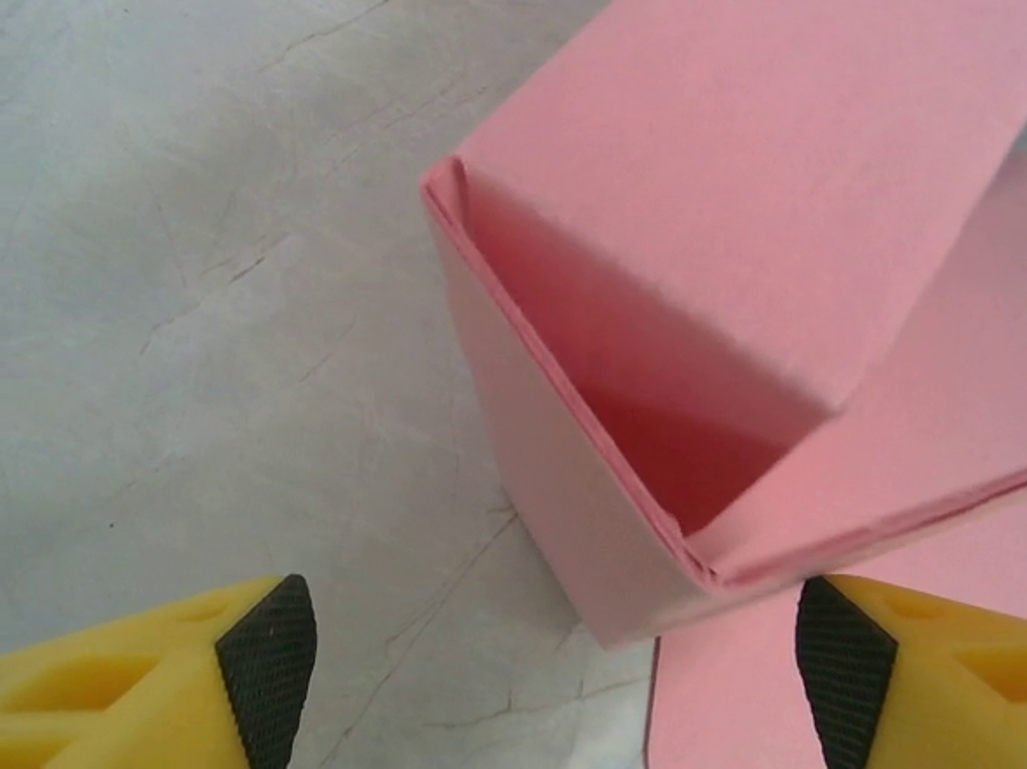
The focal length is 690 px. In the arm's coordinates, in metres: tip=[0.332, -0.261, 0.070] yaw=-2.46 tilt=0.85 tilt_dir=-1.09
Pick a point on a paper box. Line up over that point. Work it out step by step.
Paper box: at (731, 282)
Spot straight below the gripper: (495, 616)
Error right in the picture ≈ 0.004 m
Error up in the picture ≈ 0.025 m
Picture right, in the arm's axes = (cos(yaw), sin(yaw)) = (cos(-2.46), sin(-2.46)) = (-0.777, -0.630)
Picture up, in the arm's axes = (-sin(yaw), cos(yaw)) = (0.630, -0.777)
Move = error right · picture right + error up · picture up = 0.004 · (-0.777, -0.630) + 0.025 · (0.630, -0.777) = (0.013, -0.022) m
Goal = tip + move = (0.332, -0.261) + (0.013, -0.022) = (0.345, -0.283) m
Distance to move = √(0.013² + (-0.022)²) = 0.026 m
Lined up before moving (within 0.02 m)? 0.026 ≥ 0.02, so no
